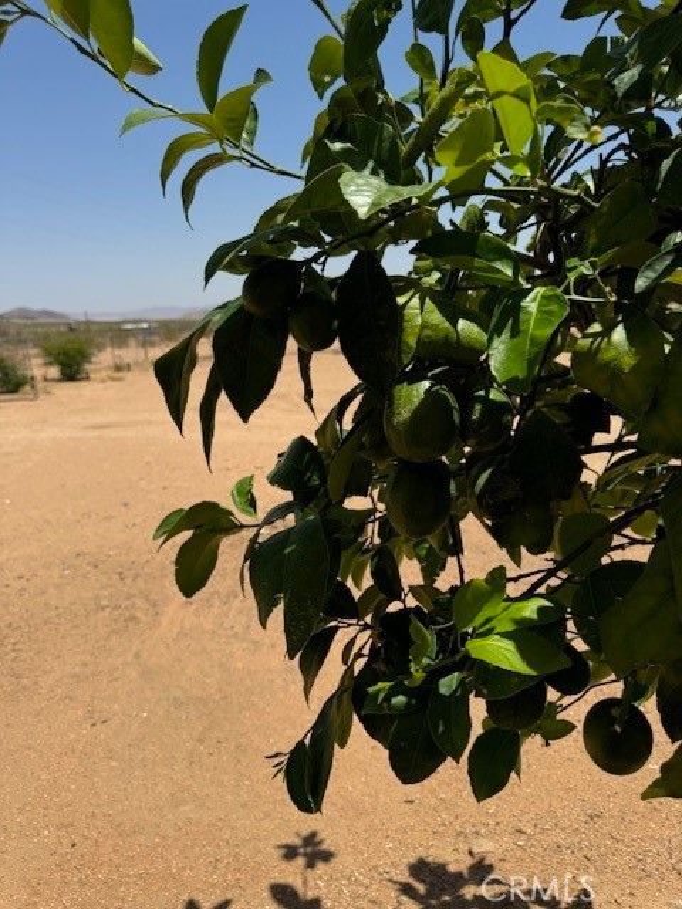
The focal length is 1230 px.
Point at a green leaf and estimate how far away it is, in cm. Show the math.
Pixel: (304, 583)
Opposite edges: (293, 658), (313, 514)
Span in pixels = √((313 - 293)² + (658 - 514)²) = 145 px
Physical span ≈ 10.8 cm
Depth = focal length · physical span / span in pixels = 1230 · 10.8 / 145 = 91.6 cm
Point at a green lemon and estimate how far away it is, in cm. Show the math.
Pixel: (421, 421)
Opposite edges: (417, 382), (424, 462)
Span in pixels = √((424 - 417)² + (462 - 382)²) = 80 px
Physical span ≈ 5.6 cm
Depth = focal length · physical span / span in pixels = 1230 · 5.6 / 80 = 86.1 cm
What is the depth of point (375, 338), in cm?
84.4
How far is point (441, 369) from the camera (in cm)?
89.6
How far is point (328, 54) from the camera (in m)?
1.017
